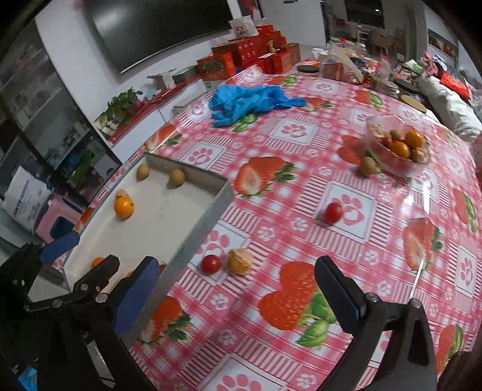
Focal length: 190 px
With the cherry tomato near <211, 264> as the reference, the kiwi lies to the right in the picture.
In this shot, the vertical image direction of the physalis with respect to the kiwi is down.
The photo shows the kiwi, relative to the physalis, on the right.
